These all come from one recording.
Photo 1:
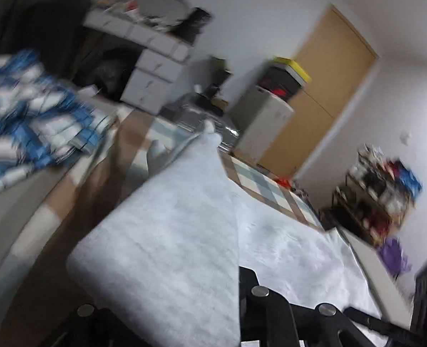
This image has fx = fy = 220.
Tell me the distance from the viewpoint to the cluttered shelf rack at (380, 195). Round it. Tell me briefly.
It's roughly 130 cm from the lens.
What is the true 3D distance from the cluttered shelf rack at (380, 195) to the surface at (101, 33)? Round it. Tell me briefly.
Somewhere around 265 cm.
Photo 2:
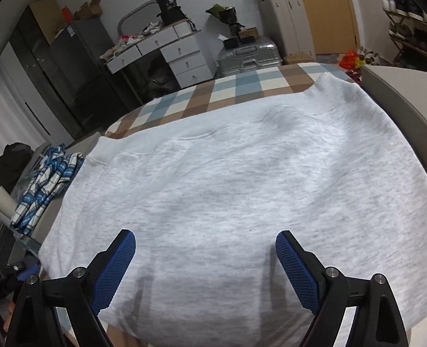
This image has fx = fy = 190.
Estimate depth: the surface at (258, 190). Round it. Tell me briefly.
17 cm.
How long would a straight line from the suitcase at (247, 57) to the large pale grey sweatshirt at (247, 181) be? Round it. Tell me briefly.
Around 137 cm.
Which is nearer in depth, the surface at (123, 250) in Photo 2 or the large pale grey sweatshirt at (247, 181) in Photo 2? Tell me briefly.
That would be the surface at (123, 250) in Photo 2.
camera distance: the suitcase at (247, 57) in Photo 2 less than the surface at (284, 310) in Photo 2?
No.
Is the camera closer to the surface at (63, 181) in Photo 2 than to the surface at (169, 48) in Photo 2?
Yes.
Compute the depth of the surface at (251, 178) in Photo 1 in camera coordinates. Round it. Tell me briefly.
Maybe 65 cm.
